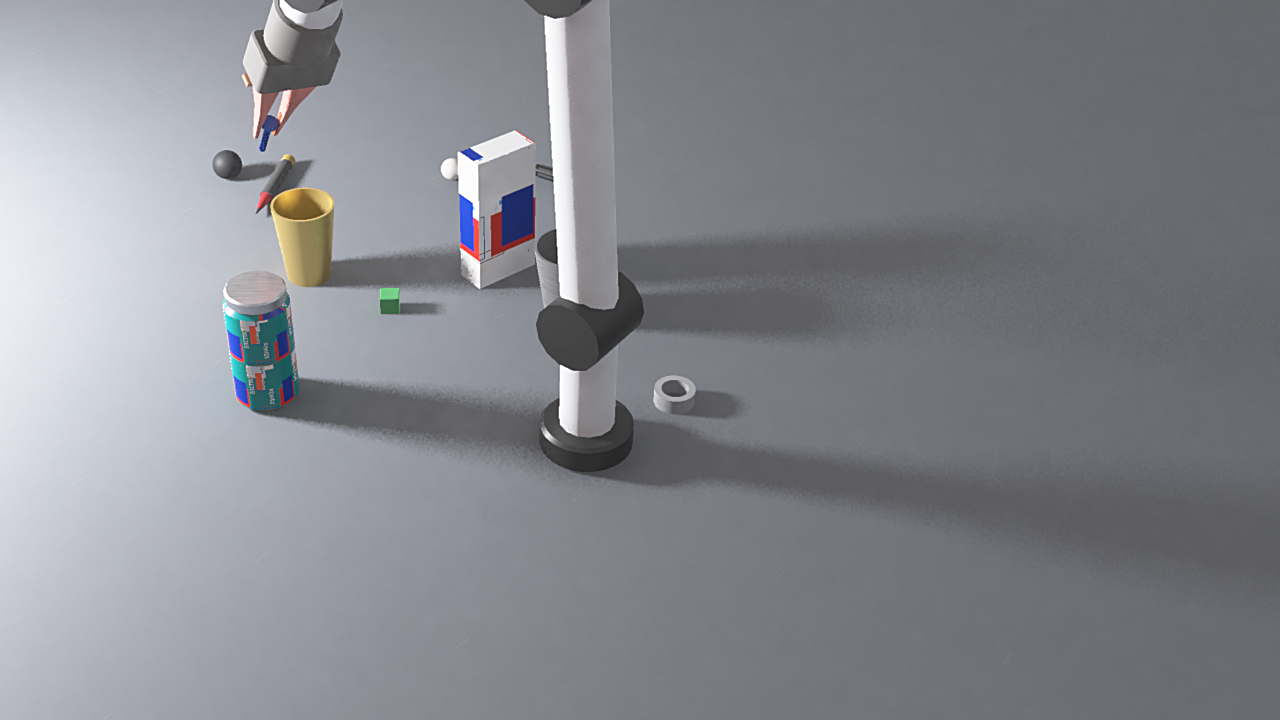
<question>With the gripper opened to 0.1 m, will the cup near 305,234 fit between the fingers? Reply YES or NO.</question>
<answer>YES</answer>
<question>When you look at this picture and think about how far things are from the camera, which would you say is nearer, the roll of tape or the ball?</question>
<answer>the roll of tape</answer>
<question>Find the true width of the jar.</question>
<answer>approximately 0.07 m</answer>
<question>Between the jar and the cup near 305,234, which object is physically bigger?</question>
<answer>the jar</answer>
